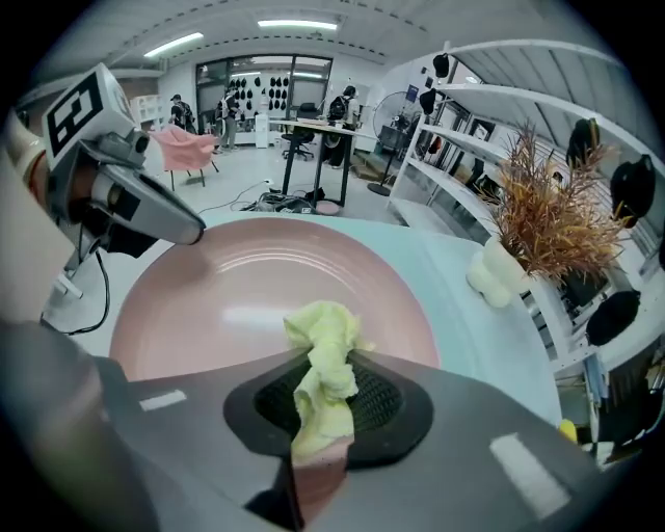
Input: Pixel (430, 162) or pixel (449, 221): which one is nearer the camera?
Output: Pixel (449, 221)
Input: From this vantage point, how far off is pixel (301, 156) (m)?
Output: 2.79 metres
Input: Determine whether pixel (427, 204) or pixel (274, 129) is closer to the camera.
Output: Pixel (427, 204)
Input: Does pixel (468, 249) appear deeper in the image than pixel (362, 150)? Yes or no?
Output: No
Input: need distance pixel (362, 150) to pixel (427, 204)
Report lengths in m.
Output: 2.68 metres
